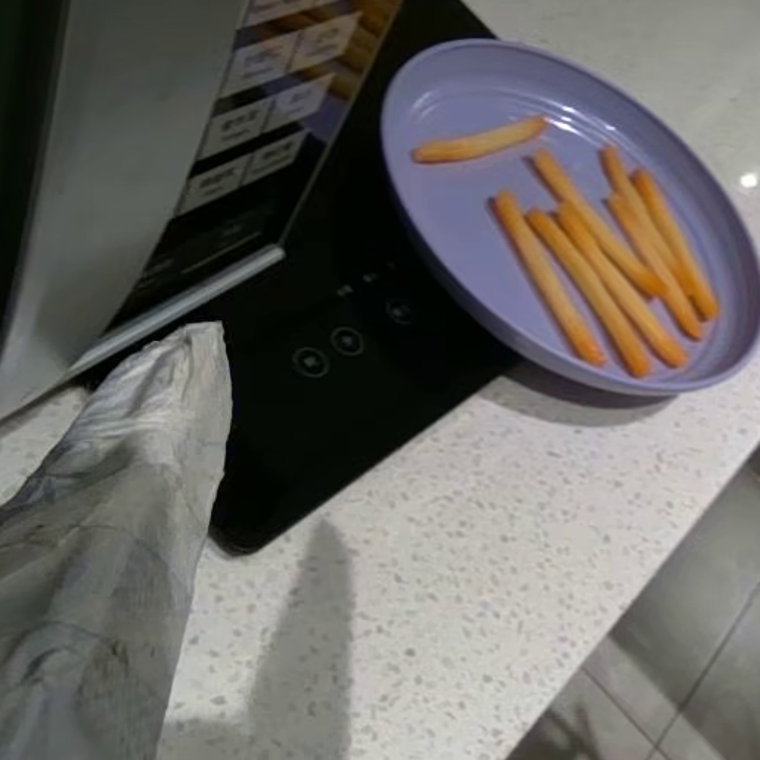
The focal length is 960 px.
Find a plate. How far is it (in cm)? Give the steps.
Location: (470, 87)
Endpoints: (400, 72), (739, 369)
Size in the image = √((739 − 400)² + (369 − 72)²) = 451 px
Physical size ≈ 19.1 cm
Depth = focal length × physical size ÷ size in the image = 960 × 19.1 ÷ 451 = 40.7 cm
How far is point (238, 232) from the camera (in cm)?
28.0
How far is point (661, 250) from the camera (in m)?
0.45
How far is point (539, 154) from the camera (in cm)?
44.4
